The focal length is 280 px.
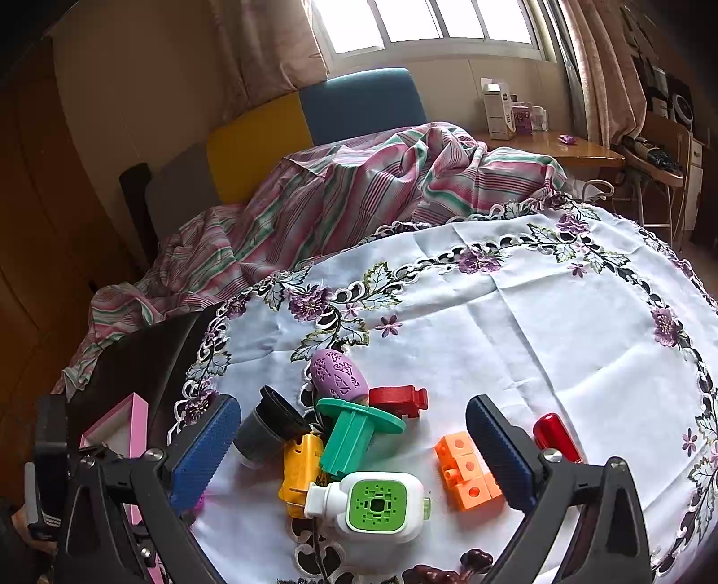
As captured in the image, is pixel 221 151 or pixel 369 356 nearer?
pixel 369 356

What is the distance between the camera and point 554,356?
21.1cm

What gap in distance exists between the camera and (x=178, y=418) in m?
0.284

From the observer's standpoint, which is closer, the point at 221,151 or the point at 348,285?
the point at 348,285

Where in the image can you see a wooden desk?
(561,148)

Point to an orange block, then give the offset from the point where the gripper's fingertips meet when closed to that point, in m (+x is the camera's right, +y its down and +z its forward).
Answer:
[467,466], offset (0.080, 0.072, 0.033)

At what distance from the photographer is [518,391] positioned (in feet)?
0.670

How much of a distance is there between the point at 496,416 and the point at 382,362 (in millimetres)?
189

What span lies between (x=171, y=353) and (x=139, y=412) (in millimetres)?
140

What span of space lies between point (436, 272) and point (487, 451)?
0.284m

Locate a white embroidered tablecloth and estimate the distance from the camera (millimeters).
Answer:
(516, 315), 260 millimeters

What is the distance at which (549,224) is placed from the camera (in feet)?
1.127

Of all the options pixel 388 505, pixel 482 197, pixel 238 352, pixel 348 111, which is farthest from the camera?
pixel 348 111

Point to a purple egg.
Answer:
(336, 372)

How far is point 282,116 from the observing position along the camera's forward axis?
711mm

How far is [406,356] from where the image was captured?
272 mm

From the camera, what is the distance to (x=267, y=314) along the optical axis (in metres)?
0.384

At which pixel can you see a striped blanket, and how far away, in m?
[359, 194], 0.481 m

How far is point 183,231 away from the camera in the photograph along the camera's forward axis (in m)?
0.760

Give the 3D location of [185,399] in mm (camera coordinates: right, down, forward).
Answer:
(-221, 113, 305)

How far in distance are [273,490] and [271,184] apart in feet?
2.299

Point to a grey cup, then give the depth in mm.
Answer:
[264, 431], 204 mm

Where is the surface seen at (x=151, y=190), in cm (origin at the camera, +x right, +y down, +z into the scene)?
(-83.1, -51.3, 83.3)
